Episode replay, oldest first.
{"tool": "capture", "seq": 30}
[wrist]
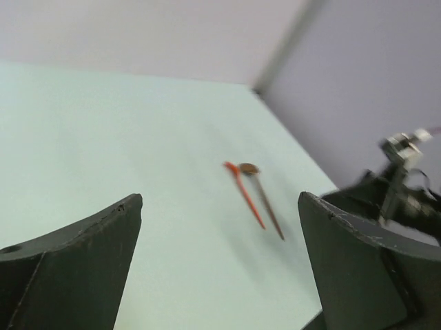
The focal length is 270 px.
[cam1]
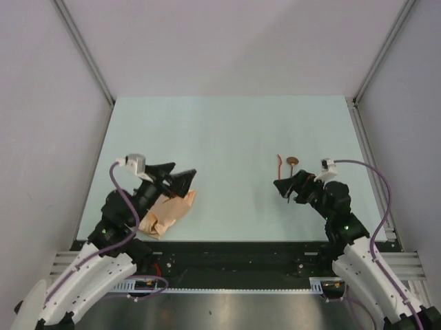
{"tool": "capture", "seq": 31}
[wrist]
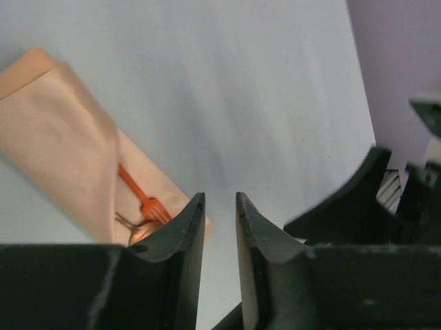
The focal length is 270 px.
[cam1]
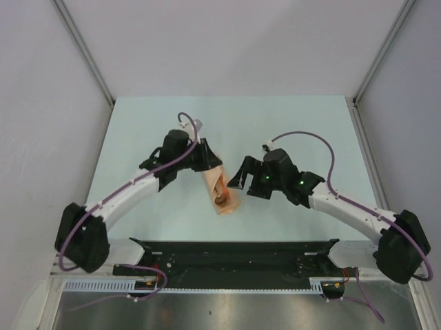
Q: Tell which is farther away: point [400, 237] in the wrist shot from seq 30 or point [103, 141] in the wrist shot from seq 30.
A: point [103, 141] in the wrist shot from seq 30
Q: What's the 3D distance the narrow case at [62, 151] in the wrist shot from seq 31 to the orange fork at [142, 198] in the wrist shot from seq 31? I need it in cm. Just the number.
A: 8.7
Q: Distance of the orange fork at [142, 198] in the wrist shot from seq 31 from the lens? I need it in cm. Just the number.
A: 28.0
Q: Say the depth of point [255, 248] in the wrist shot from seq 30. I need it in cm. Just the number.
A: 51.3
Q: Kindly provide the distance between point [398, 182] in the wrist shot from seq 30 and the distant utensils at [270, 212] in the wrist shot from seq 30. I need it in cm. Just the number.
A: 27.2
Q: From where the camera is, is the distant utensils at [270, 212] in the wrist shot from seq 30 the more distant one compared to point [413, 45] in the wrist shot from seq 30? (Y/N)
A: N
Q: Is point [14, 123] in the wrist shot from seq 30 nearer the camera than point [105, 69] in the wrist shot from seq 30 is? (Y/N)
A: Y
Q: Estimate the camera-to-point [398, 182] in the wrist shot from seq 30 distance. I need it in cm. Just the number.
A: 37.7
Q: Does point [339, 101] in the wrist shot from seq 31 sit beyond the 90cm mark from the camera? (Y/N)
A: N
